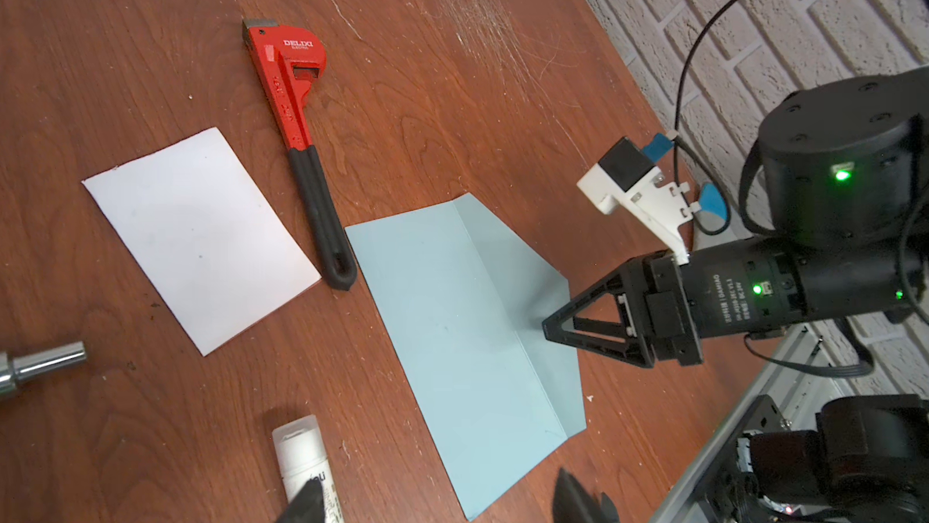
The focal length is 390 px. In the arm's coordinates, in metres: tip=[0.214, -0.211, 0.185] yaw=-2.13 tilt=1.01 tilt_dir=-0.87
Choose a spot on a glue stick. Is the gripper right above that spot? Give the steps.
Glue stick: pixel (298, 443)
Spot straight below the gripper: (309, 491)
Error right in the picture ≈ -0.013 m
Error up in the picture ≈ 0.023 m
Picture right, in the arm's axes = (cos(yaw), sin(yaw)) = (cos(-2.13), sin(-2.13)) = (-0.531, -0.848)
Picture up, in the arm's axes = (-sin(yaw), cos(yaw)) = (0.848, -0.531)
Move = error right · picture right + error up · picture up = -0.013 · (-0.531, -0.848) + 0.023 · (0.848, -0.531) = (0.026, -0.001) m
Goal = tip + move = (0.214, -0.211) + (0.026, -0.001) = (0.240, -0.212) m
Length of the move = √(0.026² + (-0.001)²) = 0.026 m
Lined up (within 0.02 m)? 0.026 ≥ 0.02, so no
